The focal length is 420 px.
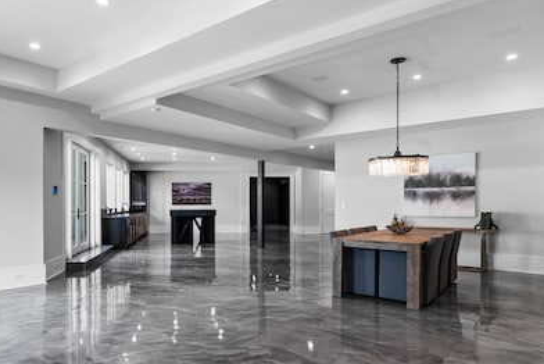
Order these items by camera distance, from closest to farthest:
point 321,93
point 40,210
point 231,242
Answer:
point 40,210 < point 321,93 < point 231,242

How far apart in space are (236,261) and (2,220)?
440 cm

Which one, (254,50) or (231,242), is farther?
(231,242)

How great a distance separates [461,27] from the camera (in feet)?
16.5

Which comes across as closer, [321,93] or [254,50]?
[254,50]

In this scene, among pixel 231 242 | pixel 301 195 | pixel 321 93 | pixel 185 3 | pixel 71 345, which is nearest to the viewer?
pixel 71 345

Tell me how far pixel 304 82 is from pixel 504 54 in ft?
8.44

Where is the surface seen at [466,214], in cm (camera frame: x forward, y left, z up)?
(803, -338, -62)

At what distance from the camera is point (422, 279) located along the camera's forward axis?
15.9 ft

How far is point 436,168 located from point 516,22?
3643mm

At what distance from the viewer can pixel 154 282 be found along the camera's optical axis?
5902 millimetres

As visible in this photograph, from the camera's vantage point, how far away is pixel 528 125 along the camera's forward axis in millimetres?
7705

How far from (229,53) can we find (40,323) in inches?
132

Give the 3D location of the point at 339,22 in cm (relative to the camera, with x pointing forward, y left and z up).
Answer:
(388, -55, 136)

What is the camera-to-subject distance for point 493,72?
6.87 metres

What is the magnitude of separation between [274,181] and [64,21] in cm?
1571

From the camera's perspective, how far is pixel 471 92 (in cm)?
715

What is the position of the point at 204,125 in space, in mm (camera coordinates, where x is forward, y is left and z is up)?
(7530, 1243, 999)

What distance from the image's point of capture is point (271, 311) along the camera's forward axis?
14.5 feet

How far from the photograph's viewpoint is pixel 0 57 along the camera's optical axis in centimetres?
492

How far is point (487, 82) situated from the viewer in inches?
276

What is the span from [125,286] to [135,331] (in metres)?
2.15

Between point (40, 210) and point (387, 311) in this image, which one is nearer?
point (387, 311)
